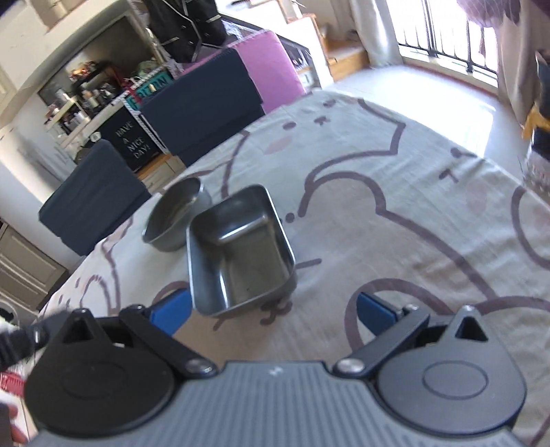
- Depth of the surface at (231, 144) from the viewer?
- 17.7 inches.
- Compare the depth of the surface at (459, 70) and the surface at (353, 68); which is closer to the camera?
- The surface at (459, 70).
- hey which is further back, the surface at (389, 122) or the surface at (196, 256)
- The surface at (389, 122).
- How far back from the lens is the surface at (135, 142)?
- 65.0 inches.
